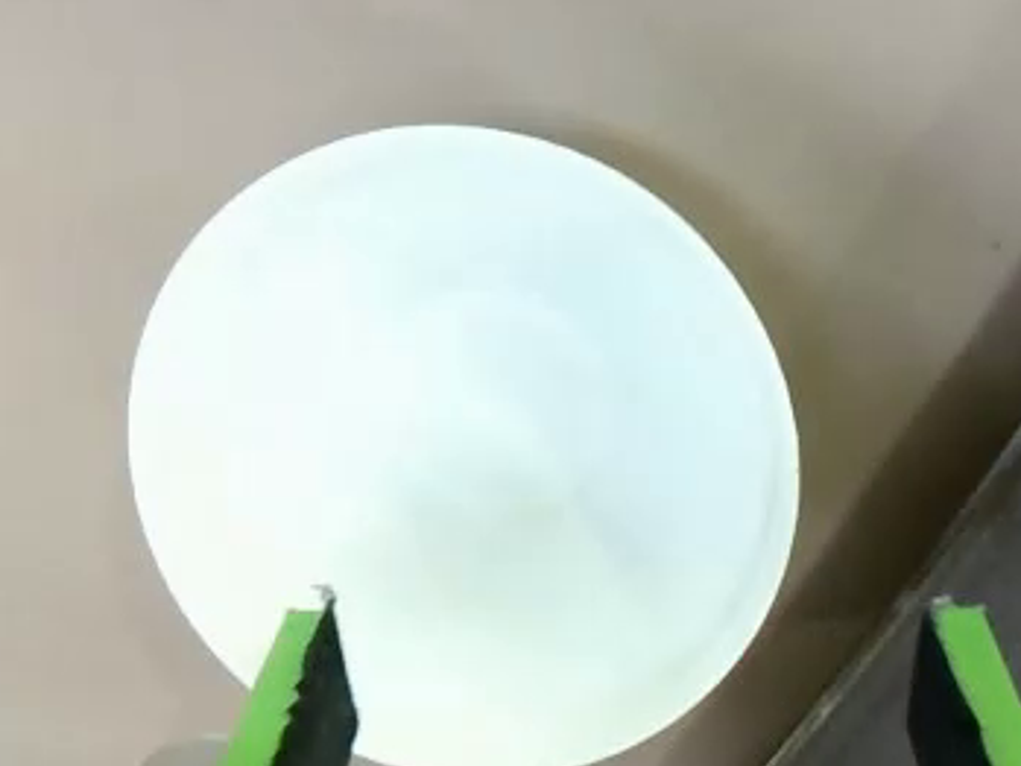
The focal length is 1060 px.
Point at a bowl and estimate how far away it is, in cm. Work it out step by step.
Position in the image: (466, 448)
Endpoints: (171, 269), (758, 627)
Size in the image = sqrt((758 - 171)^2 + (627 - 269)^2) = 688 px
Physical size: about 11.0 cm
Depth = focal length * physical size / size in the image = 1060 * 11.0 / 688 = 16.9 cm
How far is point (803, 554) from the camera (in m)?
0.215
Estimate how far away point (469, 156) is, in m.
0.152
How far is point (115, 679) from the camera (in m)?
0.240
